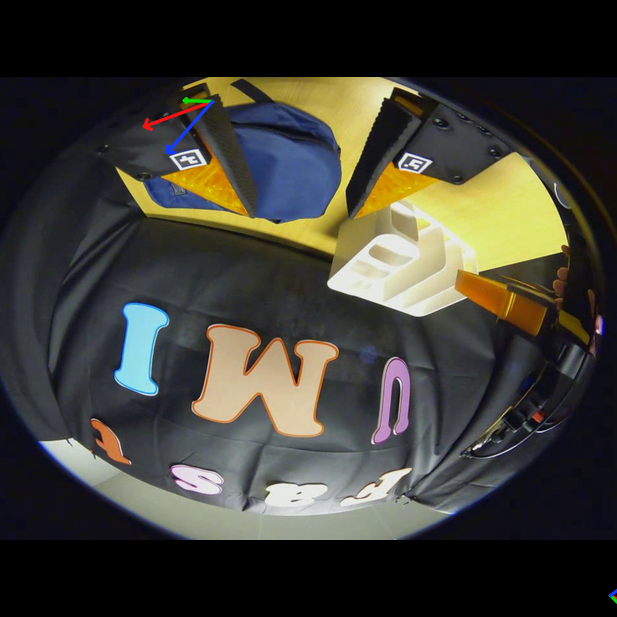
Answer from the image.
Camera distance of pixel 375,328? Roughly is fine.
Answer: 63 centimetres
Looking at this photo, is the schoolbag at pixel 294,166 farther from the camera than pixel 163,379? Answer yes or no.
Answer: no
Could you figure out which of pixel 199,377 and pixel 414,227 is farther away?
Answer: pixel 199,377
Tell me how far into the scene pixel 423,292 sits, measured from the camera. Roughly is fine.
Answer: 46 centimetres
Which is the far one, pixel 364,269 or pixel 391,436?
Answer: pixel 391,436
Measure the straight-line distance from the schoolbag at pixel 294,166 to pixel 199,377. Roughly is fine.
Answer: 55 centimetres
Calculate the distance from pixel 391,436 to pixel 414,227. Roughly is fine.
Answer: 68 centimetres
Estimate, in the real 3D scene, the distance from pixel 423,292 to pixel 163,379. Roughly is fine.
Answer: 72 centimetres
